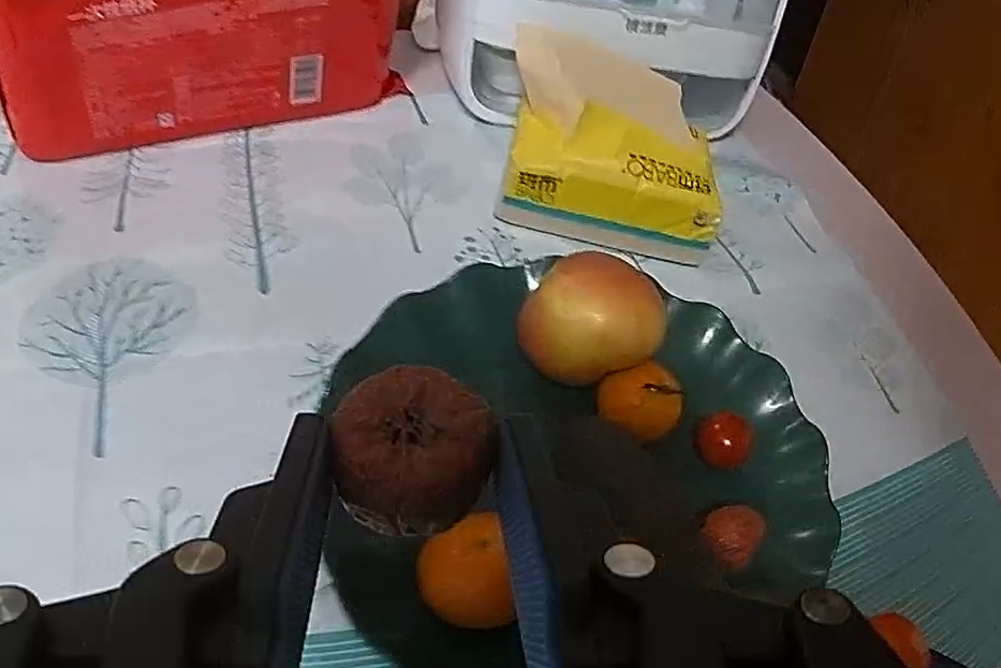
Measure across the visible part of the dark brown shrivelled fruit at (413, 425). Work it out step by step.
Physical span ≈ 3.1 cm
Edge pixels: (413, 365), (413, 537)
Span in pixels = 537 - 365 = 172 px
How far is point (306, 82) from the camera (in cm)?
45.0
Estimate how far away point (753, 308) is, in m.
0.373
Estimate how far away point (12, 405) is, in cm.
28.3
